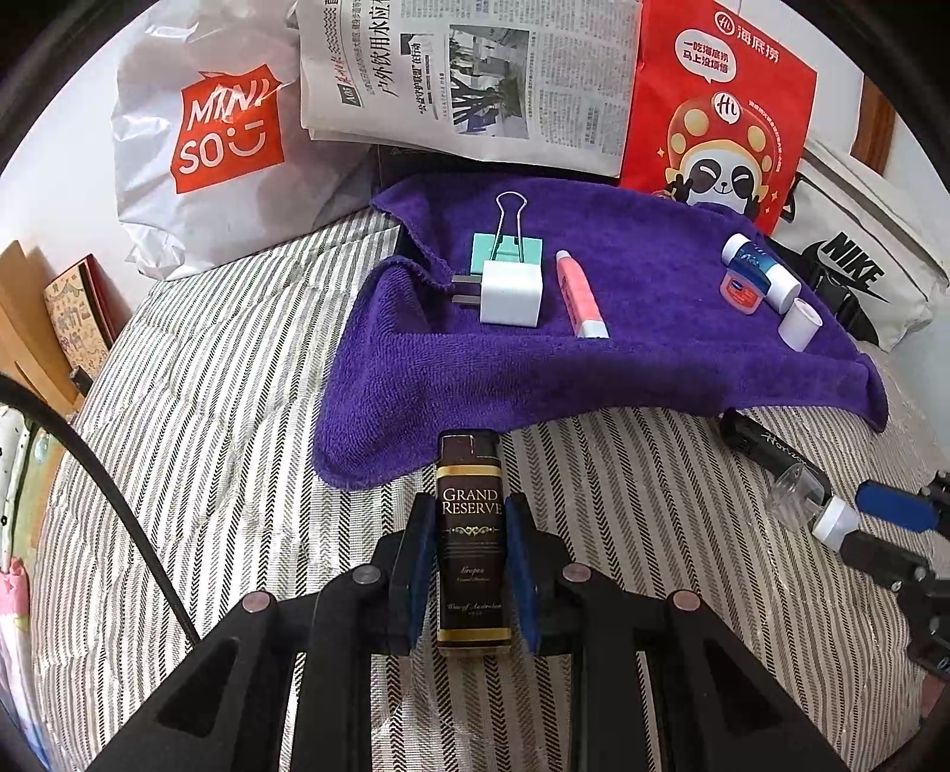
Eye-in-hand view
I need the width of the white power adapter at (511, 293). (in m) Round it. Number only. 0.03
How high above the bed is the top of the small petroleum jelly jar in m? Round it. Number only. 0.04
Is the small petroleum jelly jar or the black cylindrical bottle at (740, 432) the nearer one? black cylindrical bottle
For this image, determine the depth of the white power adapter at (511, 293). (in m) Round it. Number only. 0.16
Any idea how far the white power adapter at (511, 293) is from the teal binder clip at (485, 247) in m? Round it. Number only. 0.06
